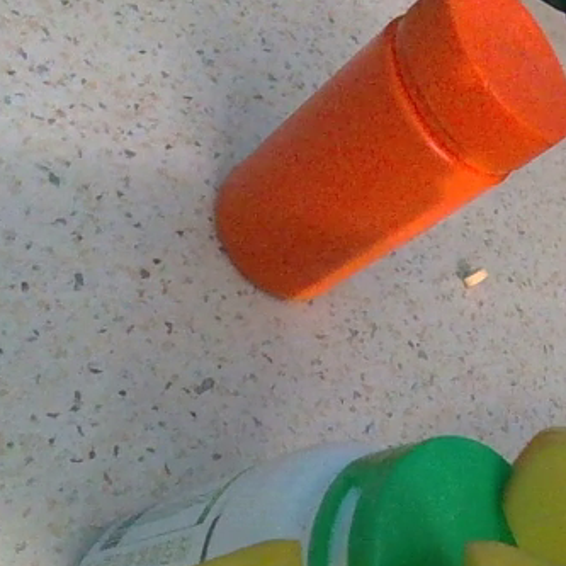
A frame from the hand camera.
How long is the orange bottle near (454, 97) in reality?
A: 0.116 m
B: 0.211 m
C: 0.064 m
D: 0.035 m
A
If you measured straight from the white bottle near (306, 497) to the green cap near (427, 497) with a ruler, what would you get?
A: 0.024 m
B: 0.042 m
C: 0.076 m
A
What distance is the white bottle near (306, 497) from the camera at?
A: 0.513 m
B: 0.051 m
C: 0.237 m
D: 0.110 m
D
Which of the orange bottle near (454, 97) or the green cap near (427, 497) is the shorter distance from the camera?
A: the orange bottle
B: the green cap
B
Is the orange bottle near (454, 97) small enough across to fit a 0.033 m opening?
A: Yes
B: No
B
